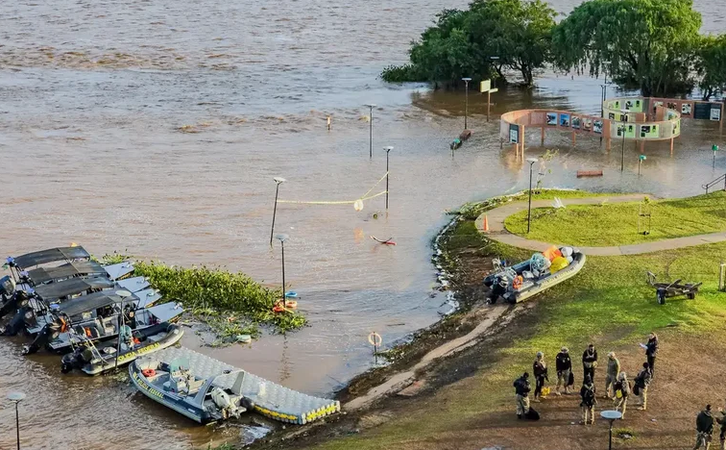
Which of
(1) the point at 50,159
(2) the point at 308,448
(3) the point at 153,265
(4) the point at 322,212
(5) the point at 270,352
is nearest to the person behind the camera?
(2) the point at 308,448

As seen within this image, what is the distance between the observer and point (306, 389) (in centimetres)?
3765

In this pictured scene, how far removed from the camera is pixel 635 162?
68.1 m

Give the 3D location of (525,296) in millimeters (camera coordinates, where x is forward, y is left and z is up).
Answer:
(42802, -6420, -2822)

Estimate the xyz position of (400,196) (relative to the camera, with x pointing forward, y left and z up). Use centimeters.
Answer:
(6120, -214, 160)

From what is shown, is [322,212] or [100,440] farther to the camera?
[322,212]

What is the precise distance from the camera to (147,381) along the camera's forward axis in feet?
121

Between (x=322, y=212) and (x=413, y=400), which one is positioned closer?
(x=413, y=400)

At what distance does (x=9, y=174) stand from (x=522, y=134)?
32.4m

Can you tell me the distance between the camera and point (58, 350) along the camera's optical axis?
40.6 meters

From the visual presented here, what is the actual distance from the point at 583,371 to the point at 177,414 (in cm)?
1324

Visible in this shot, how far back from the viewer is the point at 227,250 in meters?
52.0

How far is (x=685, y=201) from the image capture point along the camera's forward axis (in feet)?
181

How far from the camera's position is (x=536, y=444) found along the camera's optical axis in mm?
29107

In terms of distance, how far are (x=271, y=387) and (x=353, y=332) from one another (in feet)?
22.3

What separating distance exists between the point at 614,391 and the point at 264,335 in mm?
15593

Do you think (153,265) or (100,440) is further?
(153,265)

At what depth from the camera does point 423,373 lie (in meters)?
37.1

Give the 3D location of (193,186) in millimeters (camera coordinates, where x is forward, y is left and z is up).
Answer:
(63739, 9979, 2290)

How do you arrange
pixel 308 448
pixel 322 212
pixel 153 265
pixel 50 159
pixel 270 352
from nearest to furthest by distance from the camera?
pixel 308 448, pixel 270 352, pixel 153 265, pixel 322 212, pixel 50 159

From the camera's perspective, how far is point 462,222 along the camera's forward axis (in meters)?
54.1

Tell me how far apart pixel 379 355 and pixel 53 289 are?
1308cm

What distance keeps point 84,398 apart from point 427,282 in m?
16.4
